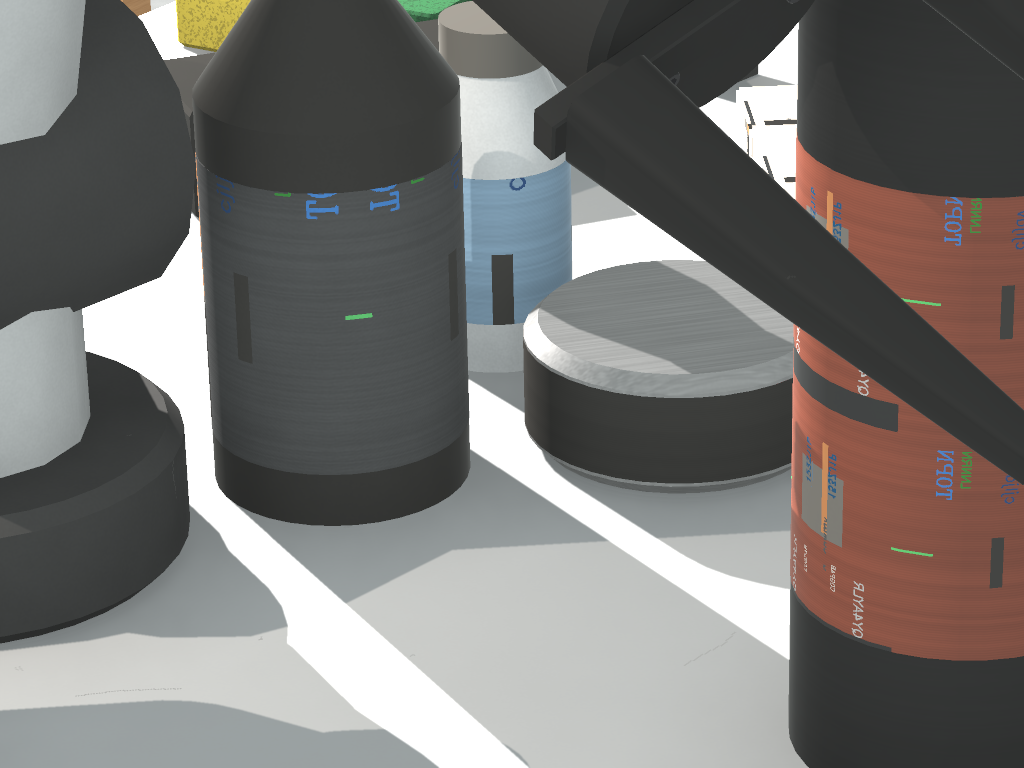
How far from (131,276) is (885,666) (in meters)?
0.228

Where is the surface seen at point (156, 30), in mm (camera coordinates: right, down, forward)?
(-129, -128, 1310)

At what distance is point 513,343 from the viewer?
3.385ft

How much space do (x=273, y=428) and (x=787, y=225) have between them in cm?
31.0

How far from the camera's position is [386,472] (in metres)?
0.946

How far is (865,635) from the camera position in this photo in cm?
80.4

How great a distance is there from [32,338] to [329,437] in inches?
3.49

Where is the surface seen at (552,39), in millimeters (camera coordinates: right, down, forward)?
(8, -65, 685)

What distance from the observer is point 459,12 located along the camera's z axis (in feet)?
3.334

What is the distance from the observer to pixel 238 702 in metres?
0.867

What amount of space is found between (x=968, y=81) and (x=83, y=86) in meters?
0.243

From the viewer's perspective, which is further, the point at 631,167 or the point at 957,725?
the point at 957,725

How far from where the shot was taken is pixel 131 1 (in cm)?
306.3

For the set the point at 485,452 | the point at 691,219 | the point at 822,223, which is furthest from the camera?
the point at 485,452

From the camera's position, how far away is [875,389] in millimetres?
777

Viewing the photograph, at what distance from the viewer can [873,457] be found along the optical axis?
2.573ft
